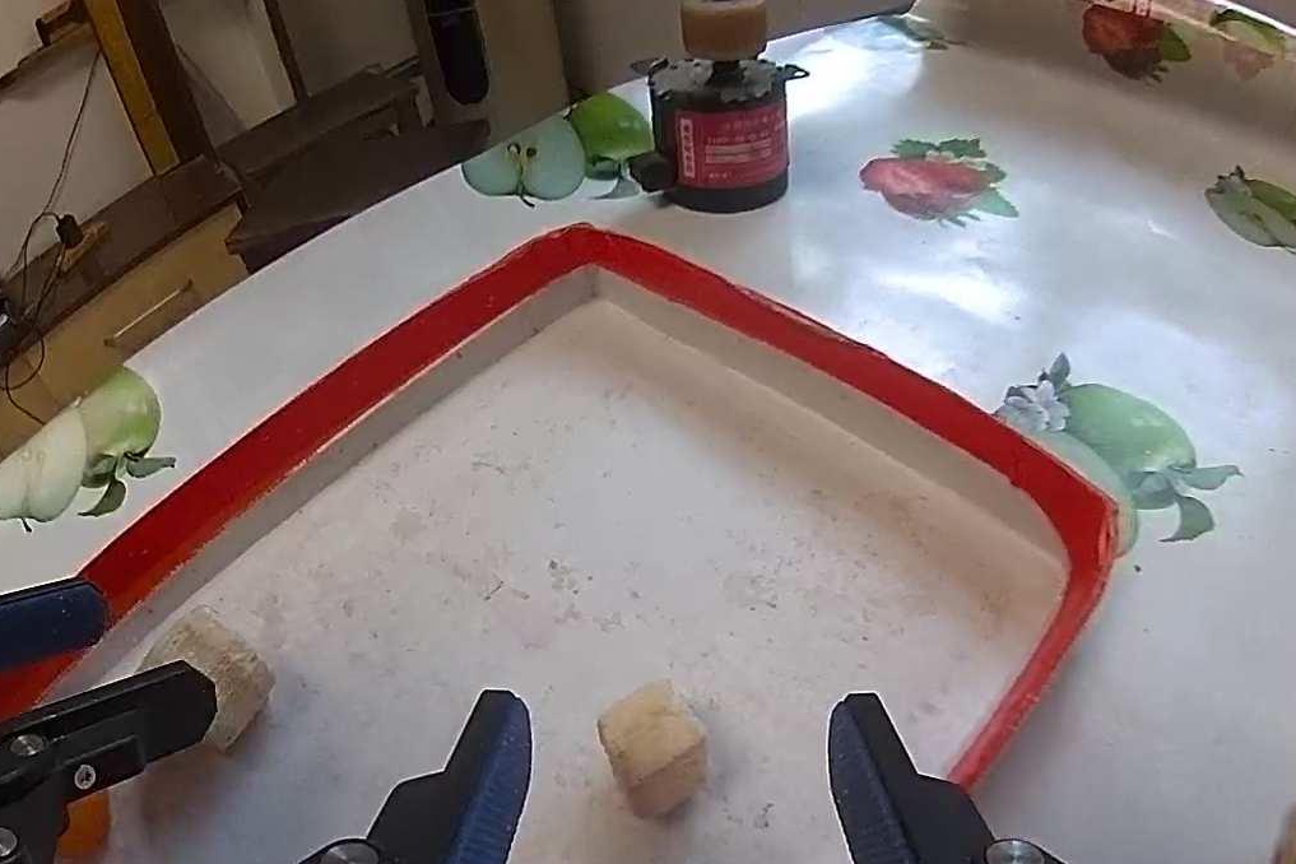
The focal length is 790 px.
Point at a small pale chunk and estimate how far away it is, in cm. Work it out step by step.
Pixel: (651, 761)
Opposite edges: (613, 774), (702, 727)
Apparent size = √((702 - 613)² + (774 - 727)²) = 101 px
Actual size ≈ 2.0 cm
Depth = focal length × actual size / apparent size = 790 × 2.0 / 101 = 15.6 cm
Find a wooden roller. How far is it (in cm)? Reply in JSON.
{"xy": [724, 26], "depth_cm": 25.6}
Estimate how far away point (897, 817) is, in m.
0.088
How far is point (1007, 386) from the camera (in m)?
0.237
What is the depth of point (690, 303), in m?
0.246
